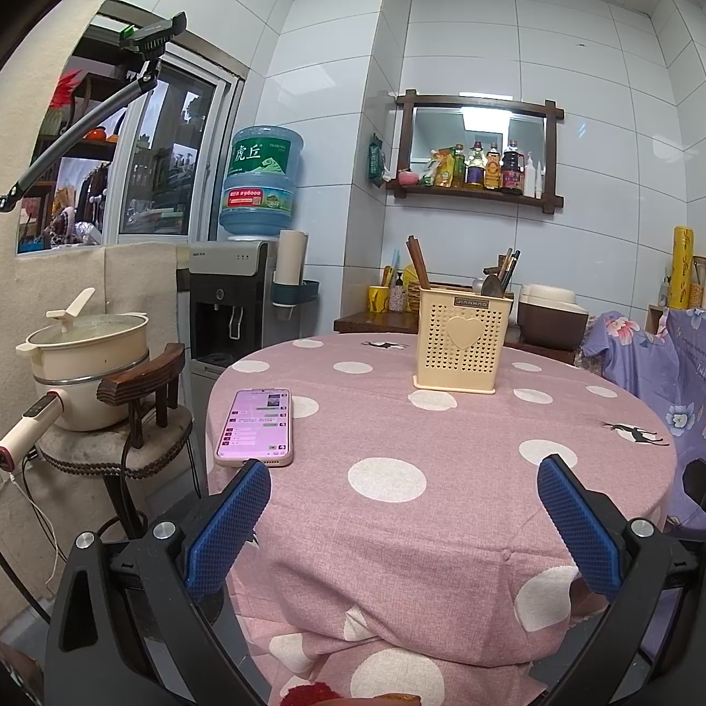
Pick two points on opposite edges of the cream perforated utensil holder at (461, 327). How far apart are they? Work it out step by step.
True size ≈ 13.3 cm
Edges: (418, 337), (502, 345)
Size in pixels = √((502 - 418)² + (345 - 337)²) = 84 px
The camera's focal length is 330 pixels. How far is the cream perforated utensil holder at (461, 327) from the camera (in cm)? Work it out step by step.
Depth = focal length × true size / size in pixels = 330 × 13.3 / 84 = 52.2 cm
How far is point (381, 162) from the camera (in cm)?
111.1
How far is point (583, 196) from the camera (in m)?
1.188
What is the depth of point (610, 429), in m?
0.415
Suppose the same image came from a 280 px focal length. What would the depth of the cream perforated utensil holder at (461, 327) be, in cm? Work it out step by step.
Depth = focal length × true size / size in pixels = 280 × 13.3 / 84 = 44.3 cm
